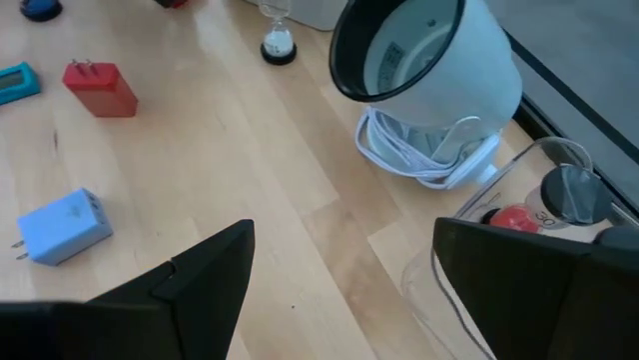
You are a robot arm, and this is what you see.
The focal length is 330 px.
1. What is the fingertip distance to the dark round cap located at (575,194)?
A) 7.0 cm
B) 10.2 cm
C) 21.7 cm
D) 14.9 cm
C)
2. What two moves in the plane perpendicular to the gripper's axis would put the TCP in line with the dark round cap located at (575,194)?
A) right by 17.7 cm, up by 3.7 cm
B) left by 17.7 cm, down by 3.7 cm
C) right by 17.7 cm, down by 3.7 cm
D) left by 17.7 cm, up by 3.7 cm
C)
